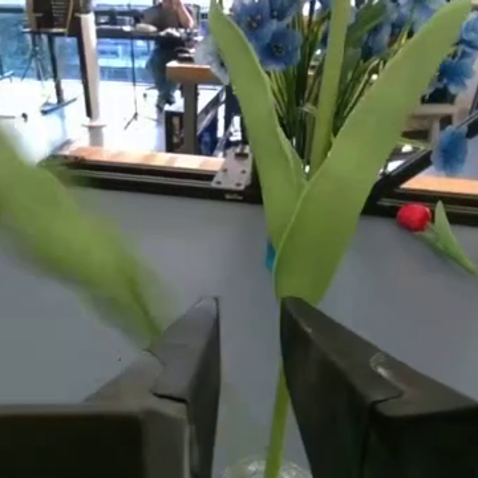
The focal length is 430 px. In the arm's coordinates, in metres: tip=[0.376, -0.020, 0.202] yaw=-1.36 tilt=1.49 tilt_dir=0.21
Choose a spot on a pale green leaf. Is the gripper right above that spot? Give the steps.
Pale green leaf: at (316, 240)
Going straight down, the gripper lands: below the picture
Gap right in the picture: about 0.019 m
Gap up in the picture: about 0.018 m
Picture right, in the arm's axes = (cos(yaw), sin(yaw)) = (cos(-1.36), sin(-1.36)) = (0.209, -0.978)
Picture up, in the arm's axes = (-sin(yaw), cos(yaw)) = (0.978, 0.209)
Move = gap right * picture right + gap up * picture up = 0.019 * (0.209, -0.978) + 0.018 * (0.978, 0.209) = (0.022, -0.015) m
Target = tip + move = (0.376, -0.020) + (0.022, -0.015) = (0.398, -0.035) m
Distance to move = sqrt(0.022^2 + (-0.015)^2) = 0.027 m
Lined up (within 0.02 m)? 0.027 >= 0.02, so no
